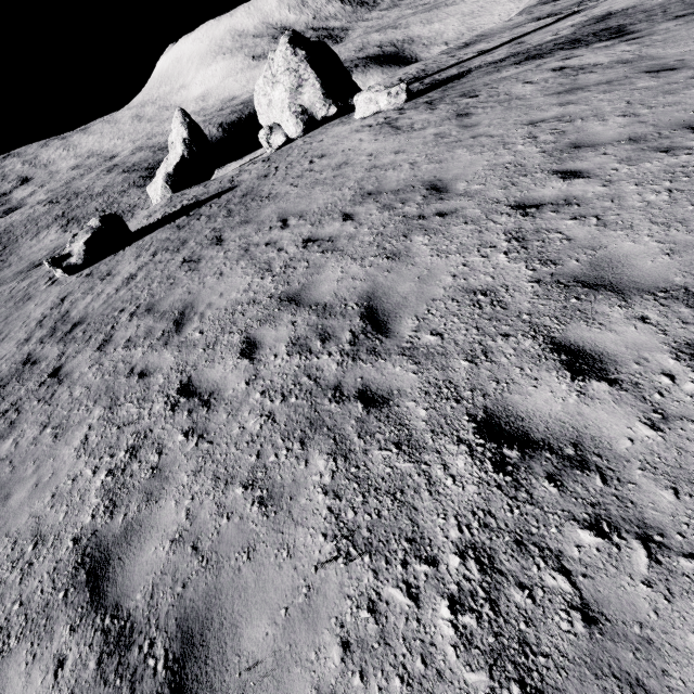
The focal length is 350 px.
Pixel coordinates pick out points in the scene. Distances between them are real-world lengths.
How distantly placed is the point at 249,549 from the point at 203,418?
1.91 m

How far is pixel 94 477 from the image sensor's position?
4.27 metres

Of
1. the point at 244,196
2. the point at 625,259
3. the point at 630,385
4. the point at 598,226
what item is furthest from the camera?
the point at 244,196

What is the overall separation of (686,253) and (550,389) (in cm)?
231

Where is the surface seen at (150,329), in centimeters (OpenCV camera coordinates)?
(-396, -36, 698)

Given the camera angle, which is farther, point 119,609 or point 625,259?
point 625,259

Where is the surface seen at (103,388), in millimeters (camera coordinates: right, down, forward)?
(-4092, 702, 5832)

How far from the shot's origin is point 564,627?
2006mm

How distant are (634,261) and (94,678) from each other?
625cm

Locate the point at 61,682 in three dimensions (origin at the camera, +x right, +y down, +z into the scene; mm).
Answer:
(-2208, 2594, 2682)

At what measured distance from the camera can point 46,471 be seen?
4684mm

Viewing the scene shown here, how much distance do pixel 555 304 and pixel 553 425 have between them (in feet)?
5.10

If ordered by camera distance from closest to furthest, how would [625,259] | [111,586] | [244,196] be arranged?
[111,586], [625,259], [244,196]

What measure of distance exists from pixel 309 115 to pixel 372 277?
2405cm

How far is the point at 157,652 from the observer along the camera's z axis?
8.57ft

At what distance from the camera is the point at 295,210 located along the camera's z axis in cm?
948

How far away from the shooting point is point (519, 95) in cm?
1007

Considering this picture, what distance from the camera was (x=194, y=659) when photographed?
2500 mm

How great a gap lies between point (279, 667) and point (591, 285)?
444cm

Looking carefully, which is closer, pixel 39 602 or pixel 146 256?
pixel 39 602

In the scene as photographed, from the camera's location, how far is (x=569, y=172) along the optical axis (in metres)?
5.69

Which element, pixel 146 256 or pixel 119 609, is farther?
pixel 146 256

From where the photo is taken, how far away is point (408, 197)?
7.33 m
